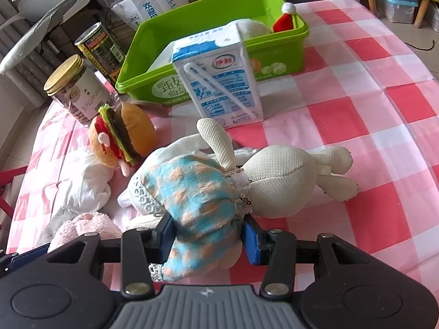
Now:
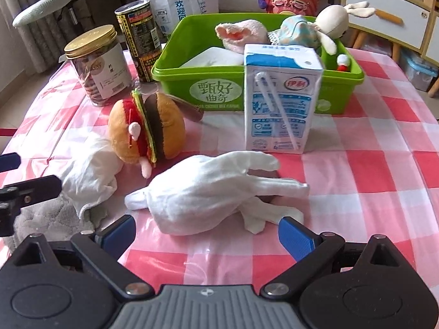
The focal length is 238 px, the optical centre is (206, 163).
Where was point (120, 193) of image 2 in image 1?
[114, 196]
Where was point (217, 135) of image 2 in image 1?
[184, 124]
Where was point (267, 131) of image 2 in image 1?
[219, 110]
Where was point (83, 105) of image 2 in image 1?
[76, 129]
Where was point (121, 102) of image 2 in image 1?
[95, 119]
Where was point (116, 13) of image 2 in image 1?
[76, 44]
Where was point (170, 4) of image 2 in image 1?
[139, 9]
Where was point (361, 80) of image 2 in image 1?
[305, 33]
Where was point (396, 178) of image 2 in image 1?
[367, 120]
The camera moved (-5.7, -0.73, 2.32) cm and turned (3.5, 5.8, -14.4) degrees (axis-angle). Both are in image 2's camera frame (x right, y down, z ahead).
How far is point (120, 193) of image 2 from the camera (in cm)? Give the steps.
In image 1: (114, 196)
Lens distortion: too large to triangulate
Estimated depth ≈ 23.6 cm
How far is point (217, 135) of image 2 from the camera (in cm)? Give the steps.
In image 1: (184, 124)
Lens distortion: small
Corrected for the turn = (184, 124) rotated by (-3.5, -5.8, 14.4) degrees = (169, 131)
Disparity in x = 169 - 217 = -48 px
Pixels from centre = 169 - 206 = -37 px
Depth = (focal length · move right - pixels from centre · move ahead) / disparity = (238 · (-5.7) - (-37) · 2.32) / (-48) = (-1356.6 - (-85.84)) / (-48) = -1270.76 / (-48) = 26.5 cm
